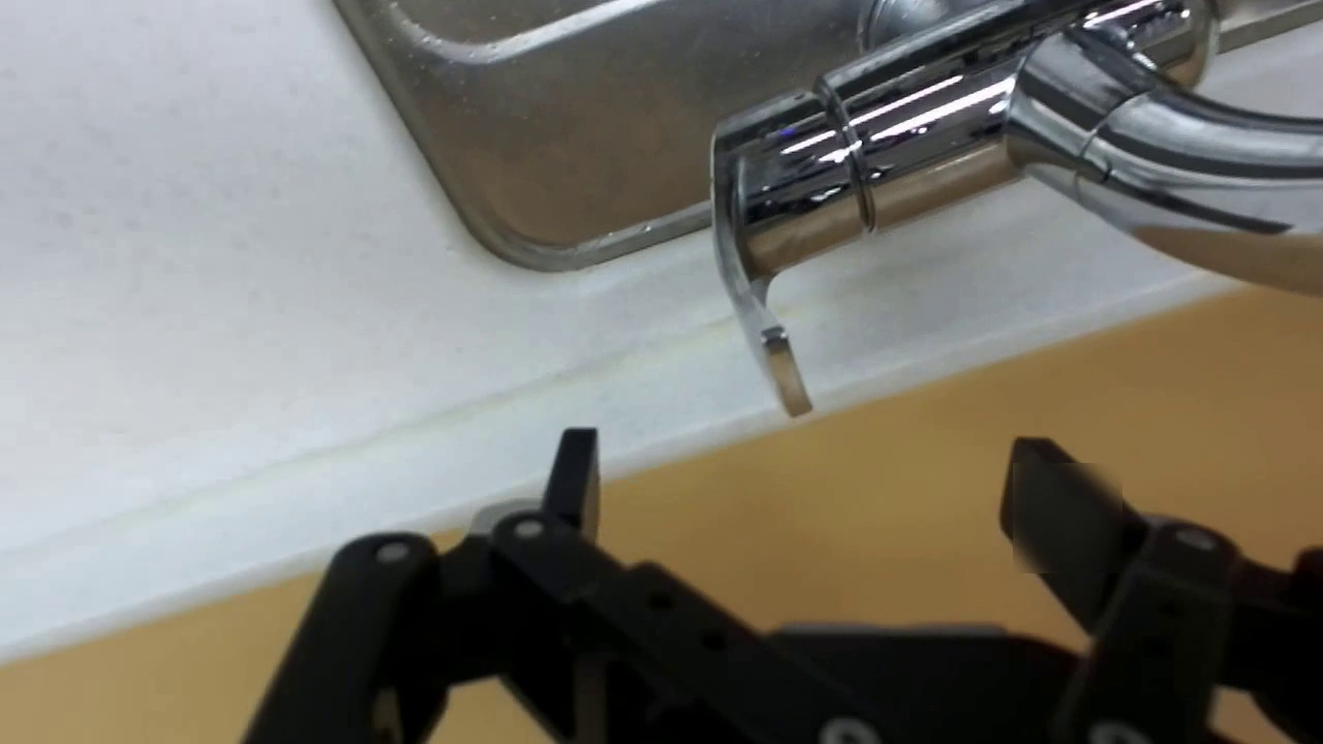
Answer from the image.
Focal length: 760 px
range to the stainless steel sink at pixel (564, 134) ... 27.8 centimetres
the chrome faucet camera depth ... 18.3 centimetres
